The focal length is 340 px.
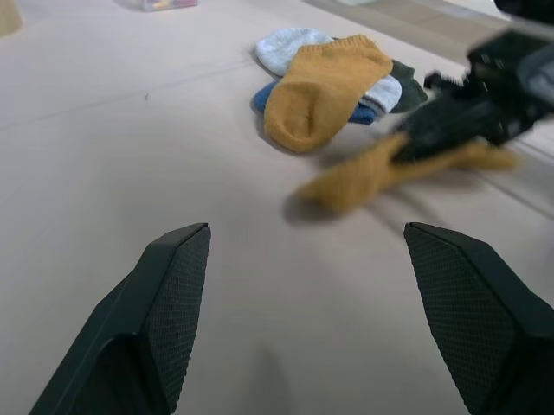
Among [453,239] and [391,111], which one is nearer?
[453,239]

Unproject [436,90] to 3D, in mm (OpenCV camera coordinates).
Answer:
(103, -78, 218)

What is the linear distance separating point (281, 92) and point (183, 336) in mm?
232

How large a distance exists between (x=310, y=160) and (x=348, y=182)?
69mm

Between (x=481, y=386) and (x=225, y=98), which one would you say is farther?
(x=225, y=98)

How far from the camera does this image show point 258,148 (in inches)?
9.99

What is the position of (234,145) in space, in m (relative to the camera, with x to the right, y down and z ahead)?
(-0.033, -0.048, 0.253)

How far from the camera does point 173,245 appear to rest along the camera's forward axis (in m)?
0.079

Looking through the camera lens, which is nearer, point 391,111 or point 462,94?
point 462,94

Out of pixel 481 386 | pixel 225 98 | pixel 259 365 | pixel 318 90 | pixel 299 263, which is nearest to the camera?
pixel 481 386

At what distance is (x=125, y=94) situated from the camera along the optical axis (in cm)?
30.1

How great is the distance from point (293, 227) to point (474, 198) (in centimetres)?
14.1

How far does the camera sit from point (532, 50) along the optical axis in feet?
0.582

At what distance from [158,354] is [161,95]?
28.4 centimetres

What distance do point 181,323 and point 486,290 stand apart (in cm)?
6.4

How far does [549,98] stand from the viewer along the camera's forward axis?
0.174 m

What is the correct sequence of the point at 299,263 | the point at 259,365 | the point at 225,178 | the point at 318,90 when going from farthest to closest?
the point at 318,90, the point at 225,178, the point at 299,263, the point at 259,365

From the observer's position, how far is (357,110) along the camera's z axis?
291 millimetres

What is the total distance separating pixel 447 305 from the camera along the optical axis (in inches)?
3.14

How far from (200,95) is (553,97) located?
9.99 inches

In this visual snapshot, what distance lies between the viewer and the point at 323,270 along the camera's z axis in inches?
7.23

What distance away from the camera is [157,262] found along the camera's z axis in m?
0.072

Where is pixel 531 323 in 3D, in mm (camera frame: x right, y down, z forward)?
(44, 20, 58)
